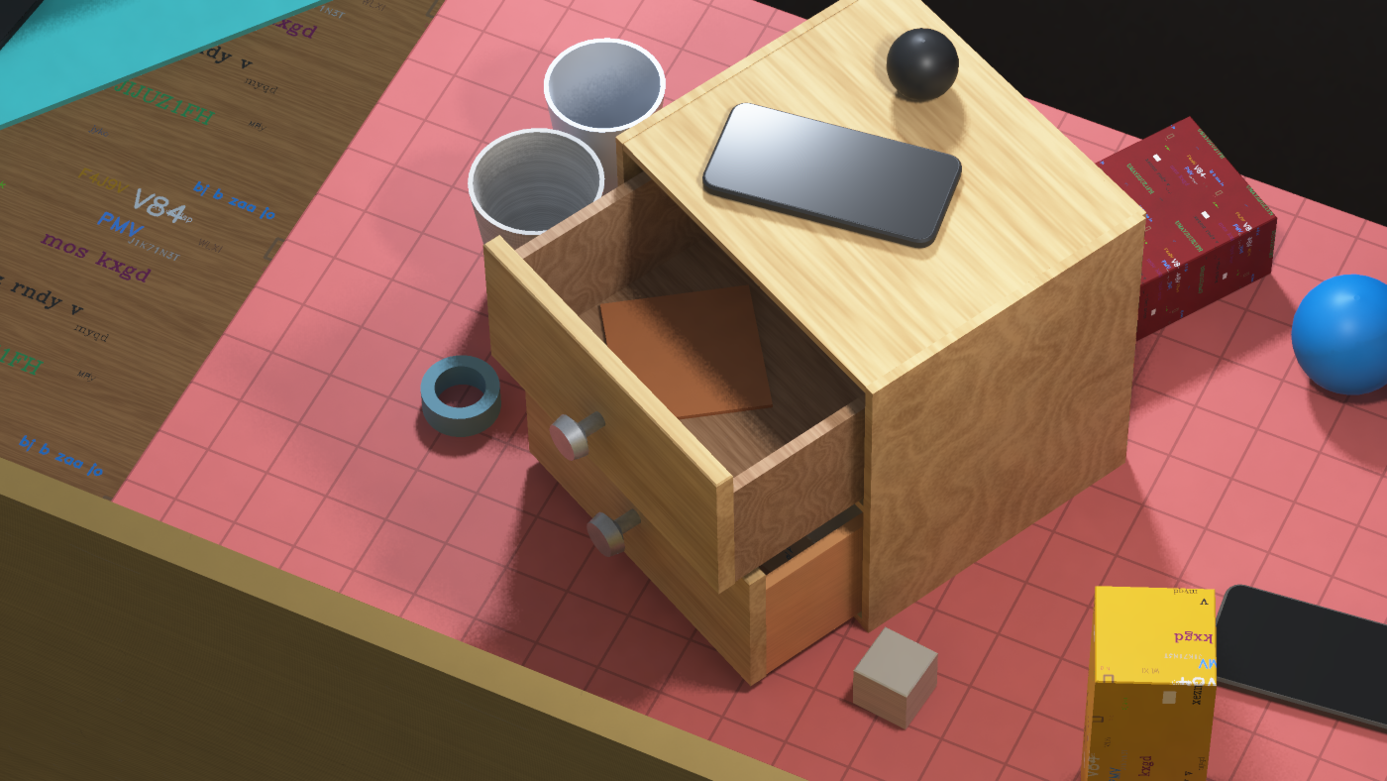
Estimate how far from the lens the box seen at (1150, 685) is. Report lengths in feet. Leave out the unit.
9.8
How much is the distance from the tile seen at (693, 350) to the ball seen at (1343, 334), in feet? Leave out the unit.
1.3
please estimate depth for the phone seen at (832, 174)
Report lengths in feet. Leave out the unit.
10.3
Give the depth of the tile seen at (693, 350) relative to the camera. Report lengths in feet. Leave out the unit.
10.5
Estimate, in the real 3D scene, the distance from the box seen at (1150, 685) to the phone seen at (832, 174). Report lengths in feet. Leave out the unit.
1.2
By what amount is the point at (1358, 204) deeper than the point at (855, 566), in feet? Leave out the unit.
1.9
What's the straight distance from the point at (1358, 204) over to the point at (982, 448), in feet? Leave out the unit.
2.3
